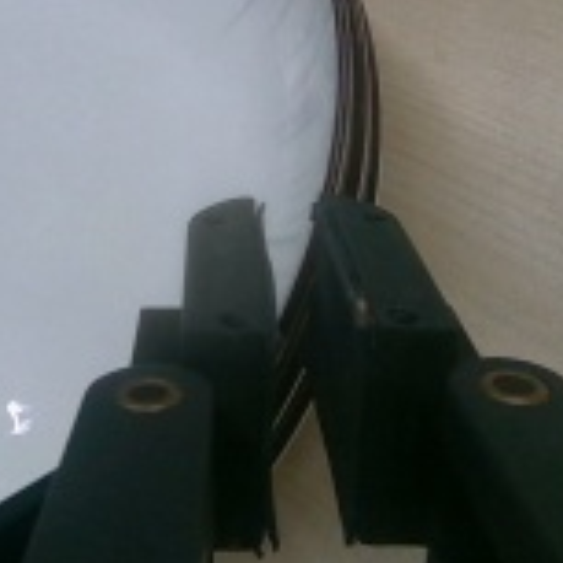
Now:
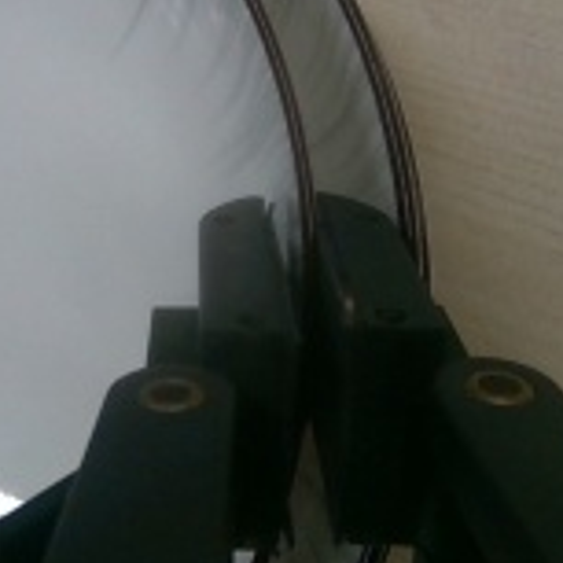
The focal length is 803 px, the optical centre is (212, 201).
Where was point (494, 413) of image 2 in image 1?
on the gripper
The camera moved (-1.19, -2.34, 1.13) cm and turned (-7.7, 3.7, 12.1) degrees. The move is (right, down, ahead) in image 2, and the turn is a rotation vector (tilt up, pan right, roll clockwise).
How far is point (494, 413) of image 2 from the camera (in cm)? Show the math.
In image 1: it moves with the camera, so can't triangulate
Estimated depth ≈ 6.5 cm
